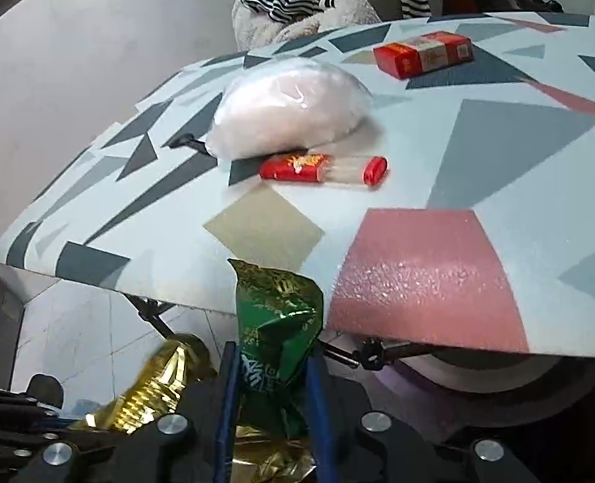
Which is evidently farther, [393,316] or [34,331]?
[34,331]

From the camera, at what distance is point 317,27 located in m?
0.841

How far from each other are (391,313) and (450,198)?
0.071 meters

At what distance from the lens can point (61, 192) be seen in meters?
0.440

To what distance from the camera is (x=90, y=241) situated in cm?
28.6

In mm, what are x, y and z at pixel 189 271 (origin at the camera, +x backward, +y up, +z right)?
(-210, -17, -63)

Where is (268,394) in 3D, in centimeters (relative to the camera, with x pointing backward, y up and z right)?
(-11.1, -4.8, -0.9)

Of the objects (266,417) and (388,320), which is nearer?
(266,417)

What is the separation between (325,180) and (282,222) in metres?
0.040

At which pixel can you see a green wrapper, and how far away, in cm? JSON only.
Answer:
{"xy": [275, 329], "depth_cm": 10.7}

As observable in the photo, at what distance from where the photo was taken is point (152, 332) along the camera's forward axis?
0.915 m

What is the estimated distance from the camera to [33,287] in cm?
127.1

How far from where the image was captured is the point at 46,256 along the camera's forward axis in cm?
31.1

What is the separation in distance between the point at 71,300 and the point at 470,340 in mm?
1385

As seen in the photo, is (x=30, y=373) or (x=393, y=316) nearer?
(x=393, y=316)

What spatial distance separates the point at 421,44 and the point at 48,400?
108.4cm

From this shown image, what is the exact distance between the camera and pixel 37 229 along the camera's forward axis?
37.4cm

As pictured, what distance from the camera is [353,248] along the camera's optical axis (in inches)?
6.95
